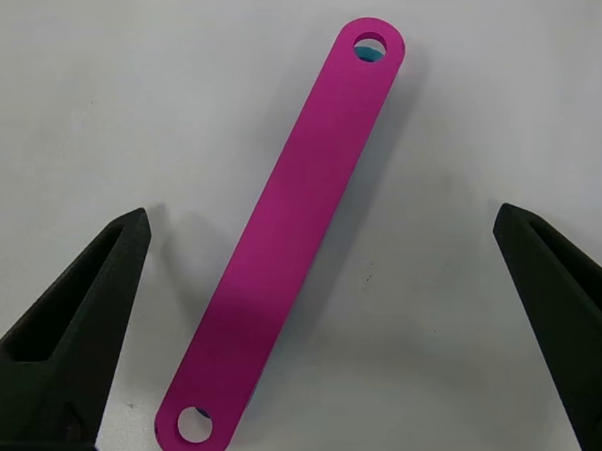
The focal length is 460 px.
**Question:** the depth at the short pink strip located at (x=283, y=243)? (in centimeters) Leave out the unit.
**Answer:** 12.1

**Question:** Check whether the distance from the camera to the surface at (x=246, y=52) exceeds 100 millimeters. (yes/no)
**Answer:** yes

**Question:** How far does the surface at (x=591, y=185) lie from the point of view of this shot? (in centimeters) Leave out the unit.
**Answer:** 14.0

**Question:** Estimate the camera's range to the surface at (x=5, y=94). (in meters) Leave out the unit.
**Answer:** 0.142

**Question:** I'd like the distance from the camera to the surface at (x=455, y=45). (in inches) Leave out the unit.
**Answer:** 5.8

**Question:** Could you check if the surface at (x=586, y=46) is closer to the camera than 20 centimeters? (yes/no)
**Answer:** yes

